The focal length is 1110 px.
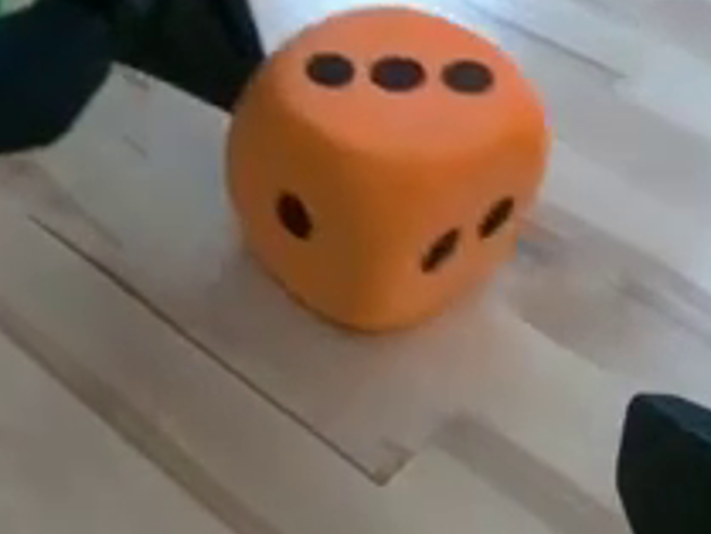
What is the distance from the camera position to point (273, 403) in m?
0.375

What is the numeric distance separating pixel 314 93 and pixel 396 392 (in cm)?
10.5

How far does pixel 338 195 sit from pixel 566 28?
0.218 metres

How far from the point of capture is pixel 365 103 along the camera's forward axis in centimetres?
35.1

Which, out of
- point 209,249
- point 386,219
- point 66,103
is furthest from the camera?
point 209,249

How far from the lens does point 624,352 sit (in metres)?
0.407

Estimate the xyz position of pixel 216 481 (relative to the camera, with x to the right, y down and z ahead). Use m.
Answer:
(-0.045, 0.068, 0.351)

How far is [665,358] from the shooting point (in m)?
0.407

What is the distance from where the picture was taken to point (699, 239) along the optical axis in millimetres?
446

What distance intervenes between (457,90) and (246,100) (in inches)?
2.66

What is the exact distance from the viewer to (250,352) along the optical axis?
0.387 meters

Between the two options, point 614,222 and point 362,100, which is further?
point 614,222

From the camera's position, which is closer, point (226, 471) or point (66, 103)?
point (66, 103)

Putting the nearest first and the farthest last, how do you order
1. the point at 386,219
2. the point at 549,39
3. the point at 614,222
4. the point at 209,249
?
the point at 386,219
the point at 209,249
the point at 614,222
the point at 549,39

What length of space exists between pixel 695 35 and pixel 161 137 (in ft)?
0.807

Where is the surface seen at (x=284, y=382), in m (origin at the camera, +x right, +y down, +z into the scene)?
(-0.026, 0.039, 0.380)

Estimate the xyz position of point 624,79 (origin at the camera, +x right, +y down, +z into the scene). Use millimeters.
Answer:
(111, -80, 506)

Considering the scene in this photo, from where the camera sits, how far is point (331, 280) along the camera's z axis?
1.248 ft

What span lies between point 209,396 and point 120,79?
0.551ft

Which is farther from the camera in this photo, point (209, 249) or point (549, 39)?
point (549, 39)

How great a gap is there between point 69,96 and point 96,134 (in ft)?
0.445

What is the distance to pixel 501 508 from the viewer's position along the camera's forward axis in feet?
1.179

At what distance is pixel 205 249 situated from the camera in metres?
0.415
